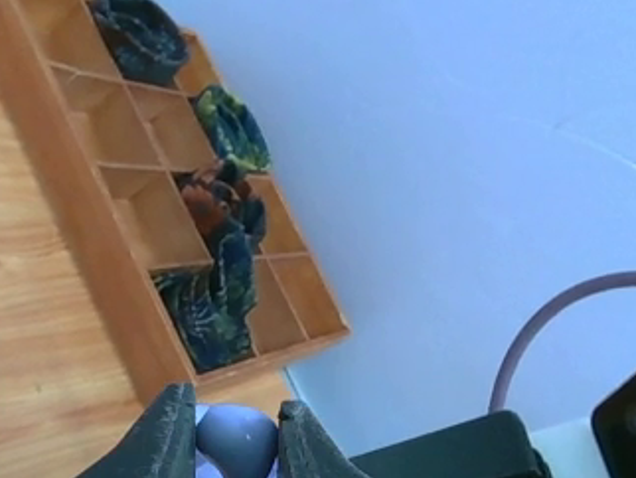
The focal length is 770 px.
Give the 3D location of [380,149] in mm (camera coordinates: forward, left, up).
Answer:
(750, -57, 83)

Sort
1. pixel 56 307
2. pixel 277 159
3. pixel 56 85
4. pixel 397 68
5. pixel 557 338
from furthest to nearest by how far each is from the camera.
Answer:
pixel 277 159 → pixel 397 68 → pixel 557 338 → pixel 56 85 → pixel 56 307

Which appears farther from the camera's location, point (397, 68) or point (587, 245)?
point (397, 68)

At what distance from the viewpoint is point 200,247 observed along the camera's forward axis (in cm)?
59.5

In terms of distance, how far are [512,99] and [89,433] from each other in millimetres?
454

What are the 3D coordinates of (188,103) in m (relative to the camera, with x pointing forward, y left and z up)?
(0.705, 0.118, 0.121)

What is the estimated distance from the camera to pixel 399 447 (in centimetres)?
23.7

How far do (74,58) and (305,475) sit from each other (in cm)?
60.9

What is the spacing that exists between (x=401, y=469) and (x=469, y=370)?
0.499m

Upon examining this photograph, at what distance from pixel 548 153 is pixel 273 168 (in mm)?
265

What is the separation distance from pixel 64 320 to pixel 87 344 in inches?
0.92

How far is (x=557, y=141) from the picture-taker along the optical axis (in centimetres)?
68.2

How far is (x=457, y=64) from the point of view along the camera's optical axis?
71.9 cm

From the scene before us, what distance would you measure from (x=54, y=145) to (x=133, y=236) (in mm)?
98

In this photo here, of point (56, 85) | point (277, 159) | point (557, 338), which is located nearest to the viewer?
point (56, 85)

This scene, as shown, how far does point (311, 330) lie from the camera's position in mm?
734

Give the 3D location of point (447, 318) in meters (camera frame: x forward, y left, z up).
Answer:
(0.723, -0.118, -0.075)

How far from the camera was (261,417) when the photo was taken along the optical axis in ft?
0.470

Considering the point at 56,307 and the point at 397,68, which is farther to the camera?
the point at 397,68

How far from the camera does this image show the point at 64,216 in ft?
1.802

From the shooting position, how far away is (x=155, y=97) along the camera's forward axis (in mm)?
674

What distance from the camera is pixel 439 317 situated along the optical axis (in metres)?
0.727
